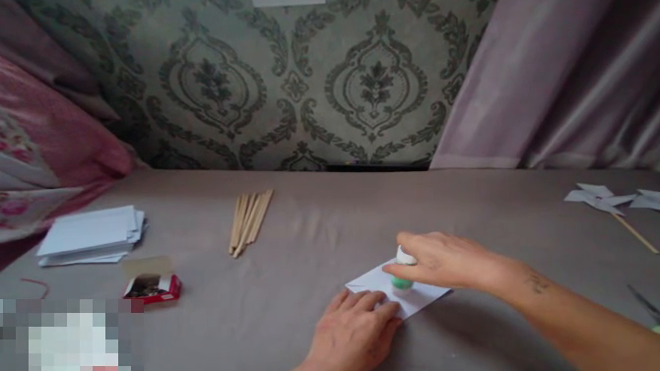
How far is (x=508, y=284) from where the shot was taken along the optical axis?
22.8cm

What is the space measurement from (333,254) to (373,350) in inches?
8.36

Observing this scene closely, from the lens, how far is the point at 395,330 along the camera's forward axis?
312mm

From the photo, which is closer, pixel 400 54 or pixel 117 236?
pixel 117 236

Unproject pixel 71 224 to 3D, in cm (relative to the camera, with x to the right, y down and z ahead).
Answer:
(-40.8, 8.7, 52.4)

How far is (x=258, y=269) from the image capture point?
1.417 feet

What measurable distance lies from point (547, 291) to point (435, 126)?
66.5 centimetres

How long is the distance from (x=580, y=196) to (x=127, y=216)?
83.7 cm

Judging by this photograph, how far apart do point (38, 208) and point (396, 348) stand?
63.4cm

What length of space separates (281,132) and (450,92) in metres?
0.41

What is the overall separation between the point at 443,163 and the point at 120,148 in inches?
28.15

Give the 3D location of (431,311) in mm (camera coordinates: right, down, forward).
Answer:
(126, 205, 350)

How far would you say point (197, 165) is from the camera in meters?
0.94

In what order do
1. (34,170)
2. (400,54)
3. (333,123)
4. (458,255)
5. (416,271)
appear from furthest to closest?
1. (333,123)
2. (400,54)
3. (34,170)
4. (416,271)
5. (458,255)

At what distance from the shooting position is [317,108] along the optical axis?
2.630 feet

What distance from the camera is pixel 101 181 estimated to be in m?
0.70

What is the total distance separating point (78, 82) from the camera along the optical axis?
0.70m

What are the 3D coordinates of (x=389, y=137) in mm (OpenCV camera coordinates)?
(153, -153, 835)

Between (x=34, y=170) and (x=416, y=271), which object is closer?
(x=416, y=271)

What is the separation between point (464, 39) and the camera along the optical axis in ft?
2.26

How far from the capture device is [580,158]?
744 mm

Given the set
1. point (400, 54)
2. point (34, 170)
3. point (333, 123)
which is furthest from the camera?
point (333, 123)
